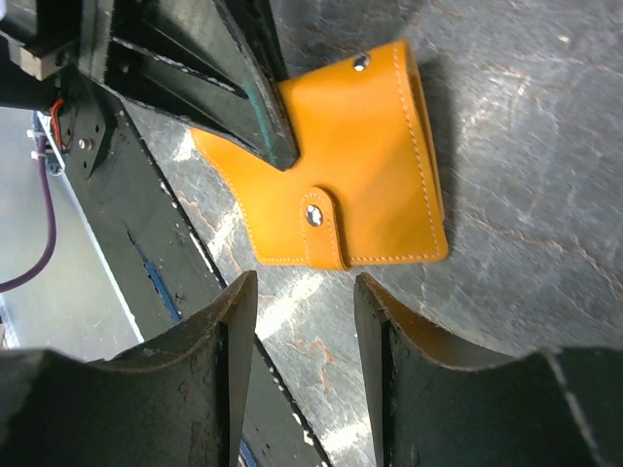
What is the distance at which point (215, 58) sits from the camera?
0.139m

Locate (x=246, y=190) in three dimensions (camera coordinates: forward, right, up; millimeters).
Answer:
(186, -31, 22)

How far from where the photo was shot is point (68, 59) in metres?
0.134

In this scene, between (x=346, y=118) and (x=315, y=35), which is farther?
(x=315, y=35)

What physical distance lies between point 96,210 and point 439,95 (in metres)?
0.306

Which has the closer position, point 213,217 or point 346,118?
point 346,118

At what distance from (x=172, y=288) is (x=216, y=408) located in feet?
0.699

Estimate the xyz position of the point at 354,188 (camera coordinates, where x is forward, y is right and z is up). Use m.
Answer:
(0.150, 0.018, 0.018)

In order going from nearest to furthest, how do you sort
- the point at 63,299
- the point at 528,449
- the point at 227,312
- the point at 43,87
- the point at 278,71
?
1. the point at 528,449
2. the point at 227,312
3. the point at 278,71
4. the point at 43,87
5. the point at 63,299

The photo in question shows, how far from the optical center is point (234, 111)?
15.3 centimetres

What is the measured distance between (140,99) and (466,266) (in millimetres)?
142

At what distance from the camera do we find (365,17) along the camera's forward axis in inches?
6.23

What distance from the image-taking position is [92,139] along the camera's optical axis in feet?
1.009

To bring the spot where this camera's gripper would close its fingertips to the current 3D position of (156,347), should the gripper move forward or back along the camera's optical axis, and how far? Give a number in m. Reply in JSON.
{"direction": "back", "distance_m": 0.070}

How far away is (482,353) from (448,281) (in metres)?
0.083

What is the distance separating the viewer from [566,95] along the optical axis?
0.392 ft

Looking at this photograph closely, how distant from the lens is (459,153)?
142 mm

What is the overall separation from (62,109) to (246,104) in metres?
0.273

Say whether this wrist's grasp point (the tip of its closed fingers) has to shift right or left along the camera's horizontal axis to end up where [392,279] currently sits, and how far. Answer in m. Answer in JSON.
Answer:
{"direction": "right", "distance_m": 0.038}

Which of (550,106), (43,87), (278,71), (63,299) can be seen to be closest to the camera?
(550,106)

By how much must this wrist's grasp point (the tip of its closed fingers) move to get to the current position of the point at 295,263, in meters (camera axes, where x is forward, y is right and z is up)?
(0.041, -0.005, 0.004)

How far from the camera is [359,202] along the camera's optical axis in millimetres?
151

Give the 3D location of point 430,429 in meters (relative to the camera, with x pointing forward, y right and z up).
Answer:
(0.060, 0.019, -0.031)

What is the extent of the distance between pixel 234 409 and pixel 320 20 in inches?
6.39

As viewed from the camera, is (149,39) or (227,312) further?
(149,39)

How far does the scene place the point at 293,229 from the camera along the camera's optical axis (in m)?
0.178

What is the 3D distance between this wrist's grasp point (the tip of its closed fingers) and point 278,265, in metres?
0.052
